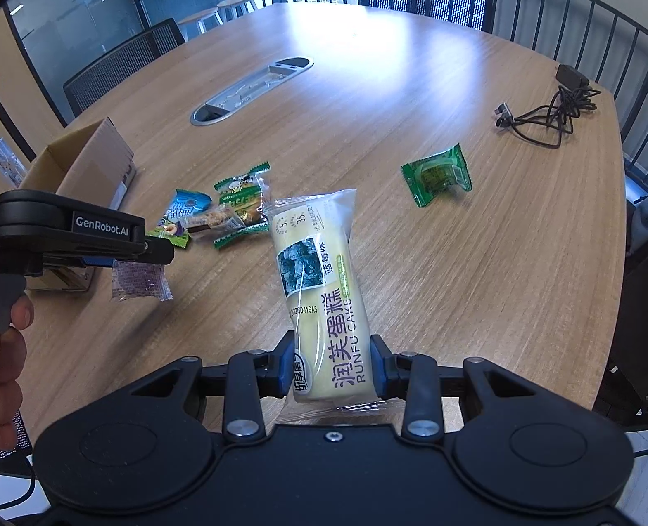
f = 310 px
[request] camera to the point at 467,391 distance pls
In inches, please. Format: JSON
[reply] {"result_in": 3}
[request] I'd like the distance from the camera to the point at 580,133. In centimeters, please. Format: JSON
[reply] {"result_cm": 32}
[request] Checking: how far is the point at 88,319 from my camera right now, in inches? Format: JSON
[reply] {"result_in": 10}
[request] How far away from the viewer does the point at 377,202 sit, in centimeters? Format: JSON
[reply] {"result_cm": 28}
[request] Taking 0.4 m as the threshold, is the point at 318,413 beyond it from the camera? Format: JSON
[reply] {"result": false}
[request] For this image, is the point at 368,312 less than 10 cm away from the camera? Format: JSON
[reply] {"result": false}
